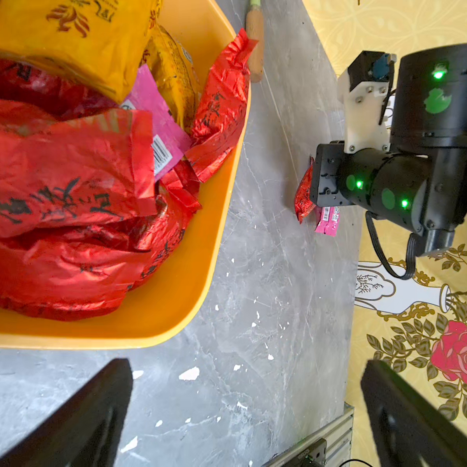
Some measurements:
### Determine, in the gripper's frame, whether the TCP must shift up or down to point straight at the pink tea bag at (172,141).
Up

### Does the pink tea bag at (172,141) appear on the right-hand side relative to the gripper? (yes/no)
No

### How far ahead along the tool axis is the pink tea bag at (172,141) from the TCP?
About 11.9 cm

